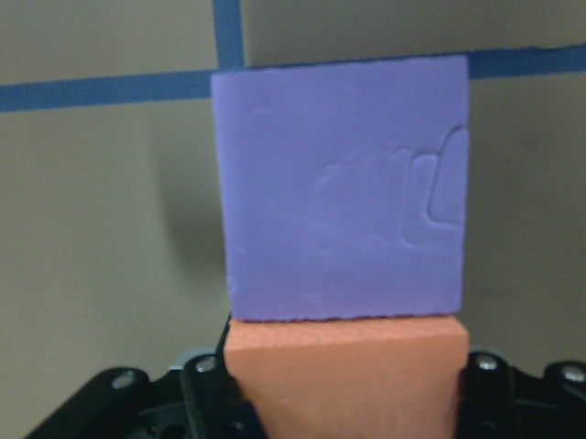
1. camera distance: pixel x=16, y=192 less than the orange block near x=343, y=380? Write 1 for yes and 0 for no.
0
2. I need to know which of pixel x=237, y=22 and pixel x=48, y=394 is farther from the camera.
pixel x=48, y=394
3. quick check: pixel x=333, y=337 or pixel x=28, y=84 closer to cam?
pixel x=333, y=337
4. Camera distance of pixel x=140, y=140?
17.0 cm
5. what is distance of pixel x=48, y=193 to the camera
17.5 cm
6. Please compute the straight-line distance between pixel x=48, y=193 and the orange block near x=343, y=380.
14.1 cm
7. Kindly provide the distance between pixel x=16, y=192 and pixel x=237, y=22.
11.3 cm
